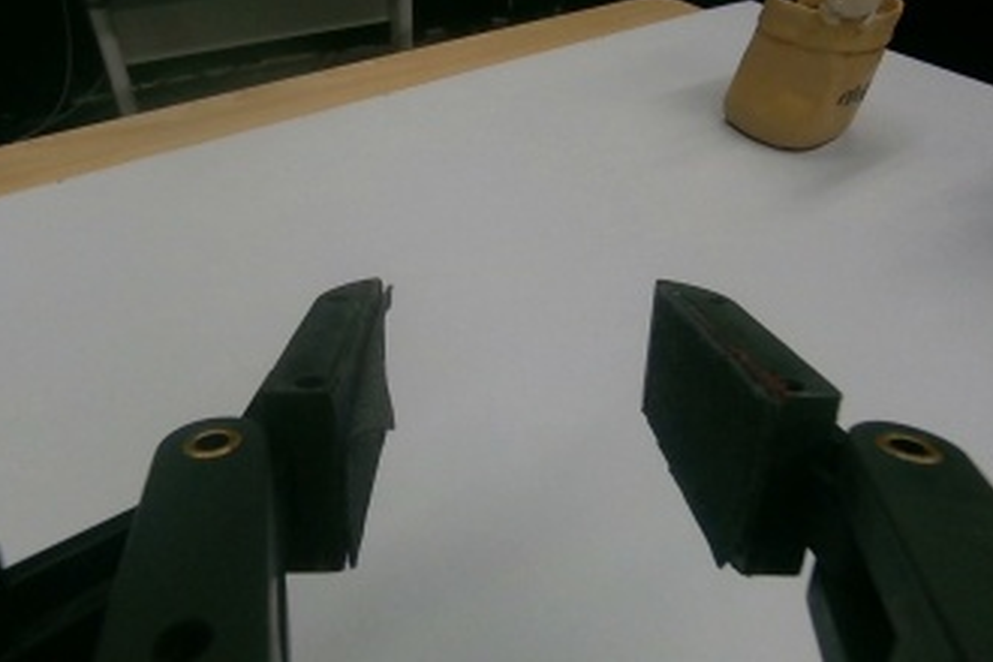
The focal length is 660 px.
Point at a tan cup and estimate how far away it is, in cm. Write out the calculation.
Position in the image: (810, 58)
Endpoints: (754, 36), (867, 84)
Size in pixels = √((867 - 754)² + (84 - 36)²) = 123 px
Actual size ≈ 7.1 cm
Distance from the camera = focal length · actual size / size in pixels = 660 · 7.1 / 123 = 38.1 cm
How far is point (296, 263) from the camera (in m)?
0.300
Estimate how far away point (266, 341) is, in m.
0.263
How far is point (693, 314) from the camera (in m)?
0.089
